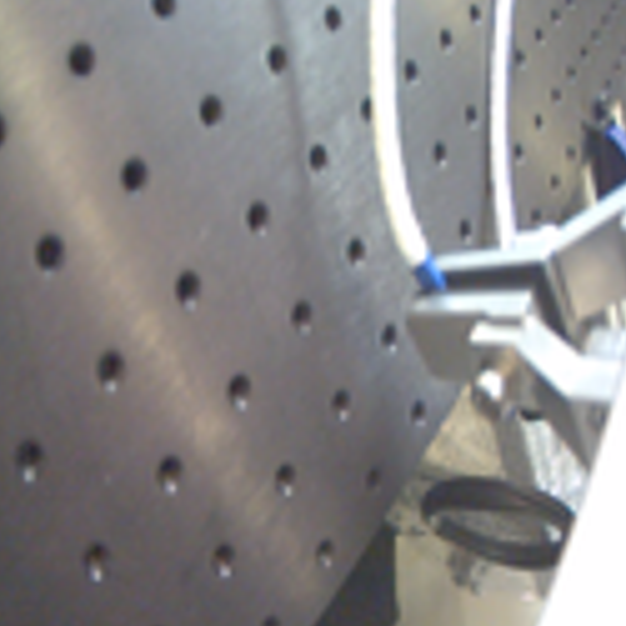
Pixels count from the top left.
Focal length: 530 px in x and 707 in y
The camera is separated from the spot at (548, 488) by 0.49 m.
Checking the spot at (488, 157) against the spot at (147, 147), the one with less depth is the spot at (147, 147).
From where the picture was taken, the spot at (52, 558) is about 0.11 m away.
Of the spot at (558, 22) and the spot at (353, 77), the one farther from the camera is the spot at (558, 22).
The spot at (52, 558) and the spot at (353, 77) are 0.13 m apart.
